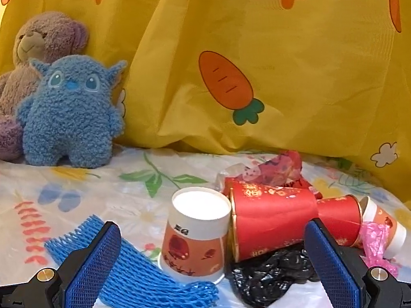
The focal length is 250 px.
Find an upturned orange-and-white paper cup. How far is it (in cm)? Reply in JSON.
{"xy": [197, 232], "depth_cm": 19.5}
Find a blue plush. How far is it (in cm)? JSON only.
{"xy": [72, 112], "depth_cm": 34.8}
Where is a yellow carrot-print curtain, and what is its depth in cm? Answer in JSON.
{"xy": [256, 18], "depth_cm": 41.1}
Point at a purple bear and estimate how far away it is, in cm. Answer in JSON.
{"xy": [26, 81], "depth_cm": 40.3}
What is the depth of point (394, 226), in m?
0.26
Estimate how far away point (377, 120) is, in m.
0.38
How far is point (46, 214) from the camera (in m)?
0.26
